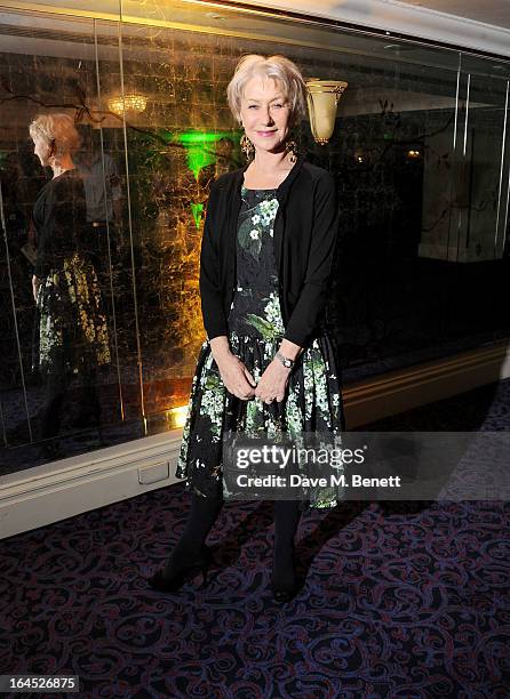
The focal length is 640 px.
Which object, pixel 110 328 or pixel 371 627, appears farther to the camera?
pixel 110 328

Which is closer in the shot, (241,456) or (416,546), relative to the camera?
(241,456)

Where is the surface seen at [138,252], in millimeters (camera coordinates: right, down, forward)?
(-481, -400, 2660)

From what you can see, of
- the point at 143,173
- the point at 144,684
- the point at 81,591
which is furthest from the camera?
the point at 143,173

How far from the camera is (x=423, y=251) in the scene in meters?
3.73

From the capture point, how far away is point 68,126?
2.36m

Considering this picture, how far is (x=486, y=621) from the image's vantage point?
6.63 ft

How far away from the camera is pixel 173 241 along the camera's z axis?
274 cm

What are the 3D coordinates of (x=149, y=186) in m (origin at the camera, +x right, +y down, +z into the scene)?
(-0.43, -0.67, 2.62)

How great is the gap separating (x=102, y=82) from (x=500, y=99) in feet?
8.26

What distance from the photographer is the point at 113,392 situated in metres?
2.71

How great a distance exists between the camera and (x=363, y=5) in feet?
9.53

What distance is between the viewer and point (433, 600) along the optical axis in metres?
2.13

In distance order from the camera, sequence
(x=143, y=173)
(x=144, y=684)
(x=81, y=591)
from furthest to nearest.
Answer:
(x=143, y=173) > (x=81, y=591) > (x=144, y=684)

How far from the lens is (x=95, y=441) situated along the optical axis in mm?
2725

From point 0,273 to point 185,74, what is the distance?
3.58ft

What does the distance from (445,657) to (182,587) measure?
34.4 inches

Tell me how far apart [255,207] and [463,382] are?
2.61 metres

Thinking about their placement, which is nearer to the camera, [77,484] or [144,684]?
[144,684]

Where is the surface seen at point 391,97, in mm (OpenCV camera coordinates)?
(707, -1304, 3324)

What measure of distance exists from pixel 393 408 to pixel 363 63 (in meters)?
1.84

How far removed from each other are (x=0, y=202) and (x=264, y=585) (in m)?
1.63

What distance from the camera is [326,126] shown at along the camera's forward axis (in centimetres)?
306
